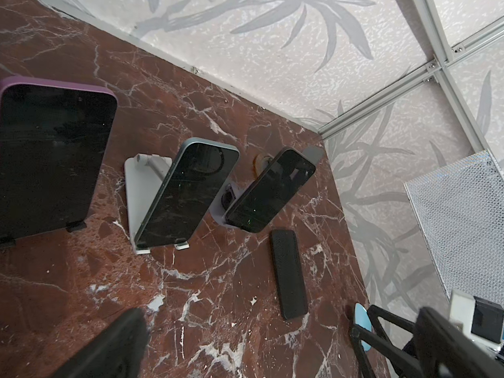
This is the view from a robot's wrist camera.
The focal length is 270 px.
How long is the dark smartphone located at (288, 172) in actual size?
5.7 in
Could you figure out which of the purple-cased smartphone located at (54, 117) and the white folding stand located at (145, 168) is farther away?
the white folding stand
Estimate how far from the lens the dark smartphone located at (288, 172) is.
15.6 in
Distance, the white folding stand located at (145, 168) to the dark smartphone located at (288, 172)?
7.7 in
